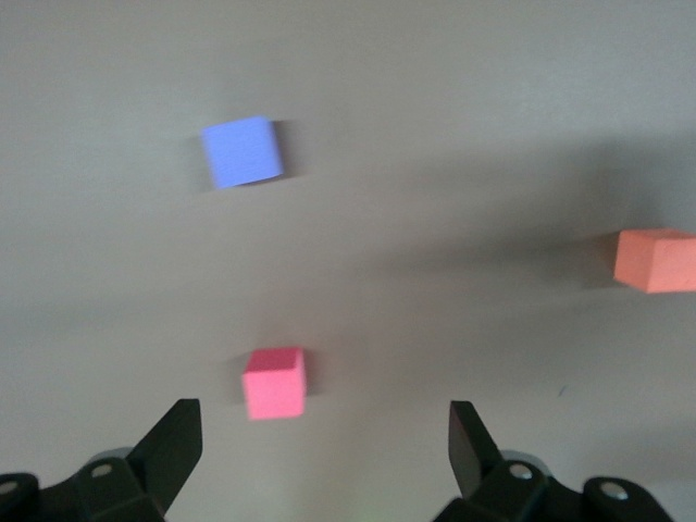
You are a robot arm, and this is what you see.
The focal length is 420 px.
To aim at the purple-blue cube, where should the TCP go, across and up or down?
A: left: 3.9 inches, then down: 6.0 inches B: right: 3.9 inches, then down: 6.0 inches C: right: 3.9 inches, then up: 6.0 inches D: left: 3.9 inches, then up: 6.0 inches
D
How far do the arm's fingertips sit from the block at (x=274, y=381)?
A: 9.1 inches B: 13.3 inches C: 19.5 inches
B
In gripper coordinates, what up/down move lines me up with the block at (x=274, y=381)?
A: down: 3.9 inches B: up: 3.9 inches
A
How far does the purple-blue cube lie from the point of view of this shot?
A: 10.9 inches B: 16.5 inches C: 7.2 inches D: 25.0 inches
B
